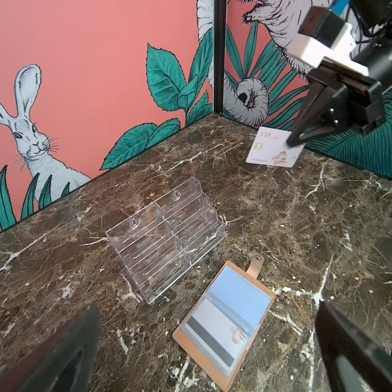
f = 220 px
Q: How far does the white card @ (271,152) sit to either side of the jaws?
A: 10 cm right
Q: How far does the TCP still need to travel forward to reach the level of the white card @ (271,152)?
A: 25 cm
